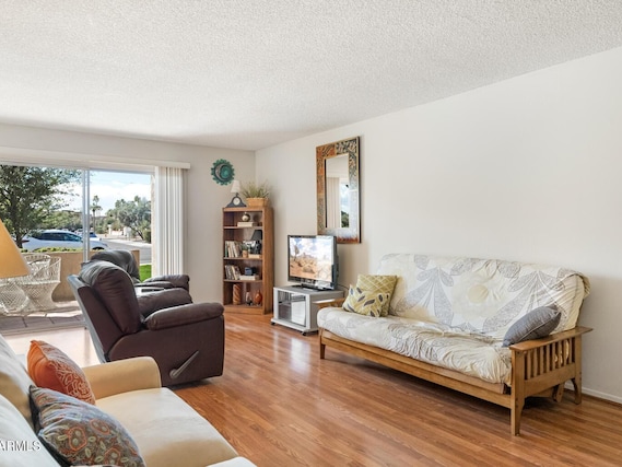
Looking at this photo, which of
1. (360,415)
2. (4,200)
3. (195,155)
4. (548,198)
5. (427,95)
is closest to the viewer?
(360,415)

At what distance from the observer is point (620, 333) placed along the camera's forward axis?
9.91 ft

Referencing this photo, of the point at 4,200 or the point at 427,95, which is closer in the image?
the point at 427,95

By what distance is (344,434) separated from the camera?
2.59 metres

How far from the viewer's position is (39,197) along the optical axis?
541cm

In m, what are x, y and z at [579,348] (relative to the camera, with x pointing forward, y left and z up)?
(2.99, -1.83, -0.78)

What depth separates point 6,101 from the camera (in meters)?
4.18

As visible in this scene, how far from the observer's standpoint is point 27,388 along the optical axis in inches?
51.1

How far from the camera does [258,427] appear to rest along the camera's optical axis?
2708mm

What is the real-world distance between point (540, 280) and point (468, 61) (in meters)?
1.68

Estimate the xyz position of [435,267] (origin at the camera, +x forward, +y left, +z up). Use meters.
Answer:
(3.92, -1.11, -0.30)

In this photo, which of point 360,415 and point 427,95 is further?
point 427,95

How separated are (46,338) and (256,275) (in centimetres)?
268

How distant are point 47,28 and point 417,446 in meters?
3.30

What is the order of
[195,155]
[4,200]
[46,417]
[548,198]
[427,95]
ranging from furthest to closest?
[195,155], [4,200], [427,95], [548,198], [46,417]

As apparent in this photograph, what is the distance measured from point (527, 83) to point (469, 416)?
2.56 metres

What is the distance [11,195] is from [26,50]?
9.36ft

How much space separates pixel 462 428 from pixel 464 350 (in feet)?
1.53

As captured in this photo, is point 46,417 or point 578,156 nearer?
point 46,417

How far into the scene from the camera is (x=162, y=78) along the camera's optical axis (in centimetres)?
357

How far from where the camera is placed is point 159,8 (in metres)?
2.45

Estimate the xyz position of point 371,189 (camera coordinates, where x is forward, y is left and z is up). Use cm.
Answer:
(493, -67, 49)

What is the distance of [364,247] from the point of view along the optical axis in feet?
16.6
